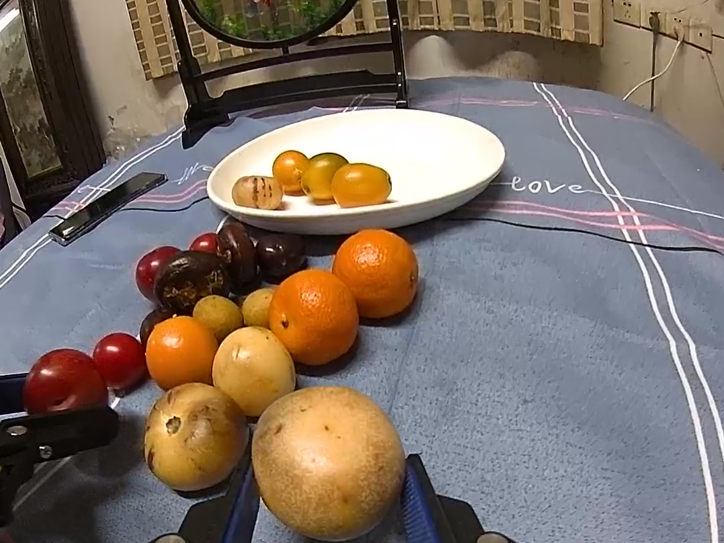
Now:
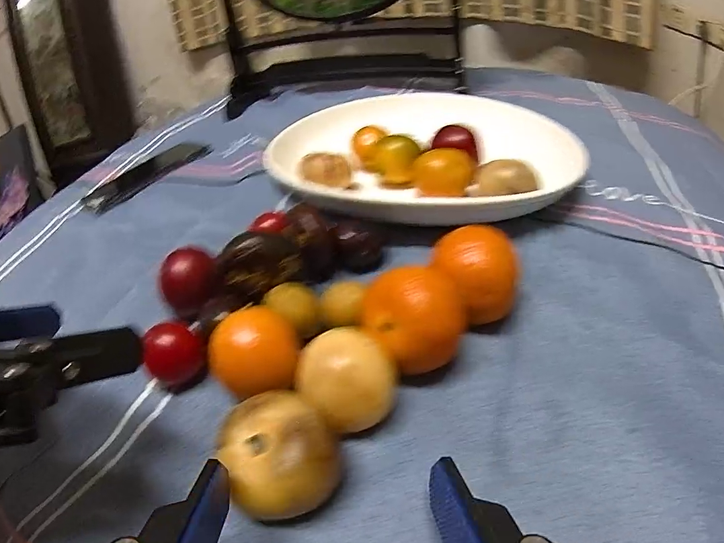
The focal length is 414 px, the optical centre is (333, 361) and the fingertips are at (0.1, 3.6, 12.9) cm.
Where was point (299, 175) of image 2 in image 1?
[233, 198]
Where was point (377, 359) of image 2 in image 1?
[273, 351]
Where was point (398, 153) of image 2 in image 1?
[325, 170]
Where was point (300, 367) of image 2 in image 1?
[214, 362]
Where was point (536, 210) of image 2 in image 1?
[451, 210]
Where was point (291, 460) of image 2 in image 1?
[197, 436]
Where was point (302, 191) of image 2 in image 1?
[235, 213]
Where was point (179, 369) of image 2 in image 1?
[125, 373]
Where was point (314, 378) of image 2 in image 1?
[220, 369]
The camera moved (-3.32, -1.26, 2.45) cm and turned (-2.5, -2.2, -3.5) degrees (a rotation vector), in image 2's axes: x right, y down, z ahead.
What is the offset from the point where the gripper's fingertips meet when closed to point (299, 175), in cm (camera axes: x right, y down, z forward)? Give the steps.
Same point in image 1: (233, 198)
Lens distortion: too large to triangulate
Depth ≈ 27.0 cm
Right of the camera ≈ -2.4 cm
Down from the camera ≈ -13.1 cm
From the fingertips = (right, down, depth) − fingertips = (-2.4, -13.1, 27.0) − (0.1, 3.6, 12.9) = (-2.5, -16.7, 14.1) cm
Between the fingers? no
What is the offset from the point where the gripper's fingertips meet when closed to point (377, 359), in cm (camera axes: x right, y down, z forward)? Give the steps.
Same point in image 1: (273, 351)
Lens distortion: small
Corrected for the turn = (273, 351) rotated by (2.5, 2.2, 3.5) degrees = (290, 330)
Disparity in x = 290 − 377 = -87 px
Pixels from centre = 290 − 333 = -43 px
Depth = (focal length × move right − pixels from centre × move ahead) / disparity = (414 × (-3.32) − (-43) × 2.45) / (-87) = (-1374.48 − (-105.35)) / (-87) = -1269.13 / (-87) = 14.6 cm
Right of the camera = (x − centre x) × depth / focal length = (377 − 333) × 14.6 / 414 = 1.6 cm
Down from the camera = (y − centre y) × depth / focal length = (359 − 361) × 14.6 / 414 = -0.1 cm
From the fingertips = (right, down, depth) − fingertips = (1.6, -0.1, 14.6) − (0.1, 3.6, 12.9) = (1.5, -3.7, 1.7) cm
Between the fingers? no
